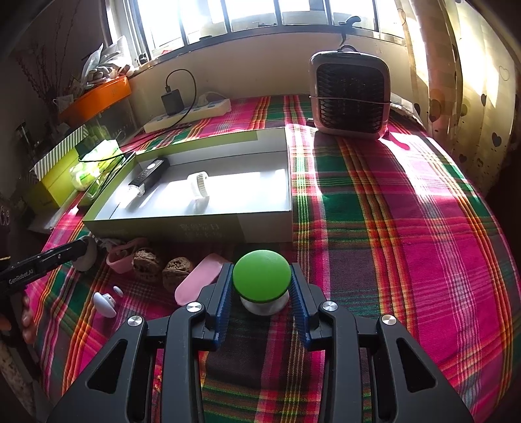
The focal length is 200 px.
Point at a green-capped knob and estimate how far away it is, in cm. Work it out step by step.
Position in the image: (261, 277)
Opposite edges: (232, 279), (289, 286)
Size in the image = sqrt((289 - 232)^2 + (286 - 279)^2) = 57 px
True size ≈ 3.2 cm
Distance = focal length * true size / size in the image = 200 * 3.2 / 57 = 11.2 cm
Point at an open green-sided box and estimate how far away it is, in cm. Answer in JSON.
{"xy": [195, 229], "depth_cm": 15.4}
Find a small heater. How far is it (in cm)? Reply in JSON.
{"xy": [350, 98], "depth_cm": 21.5}
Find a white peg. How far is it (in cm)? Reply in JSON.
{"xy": [105, 304], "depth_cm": 11.8}
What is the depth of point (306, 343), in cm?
6.7
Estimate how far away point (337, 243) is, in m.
0.151
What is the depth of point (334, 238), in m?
0.154
